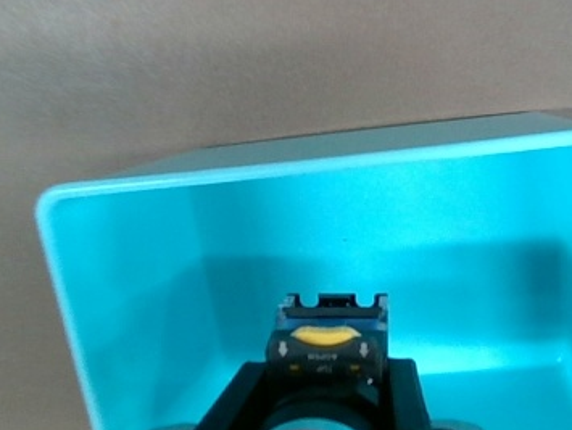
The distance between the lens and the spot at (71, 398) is 26.9cm.
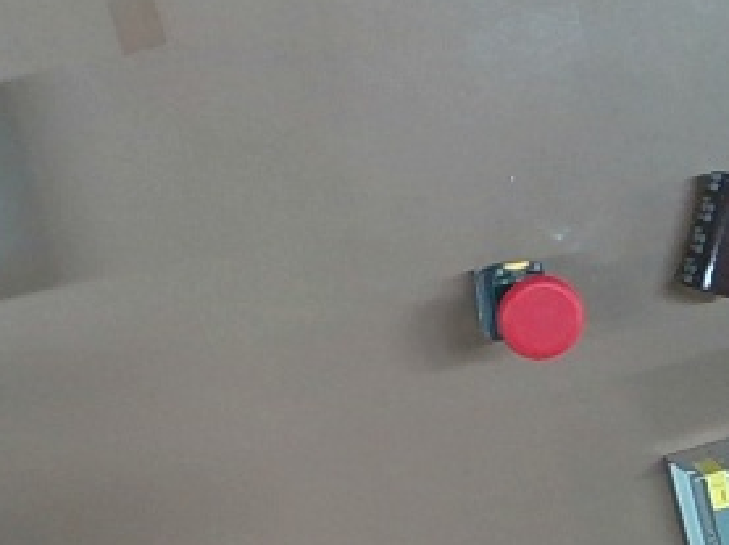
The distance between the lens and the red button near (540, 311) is 47.6cm.
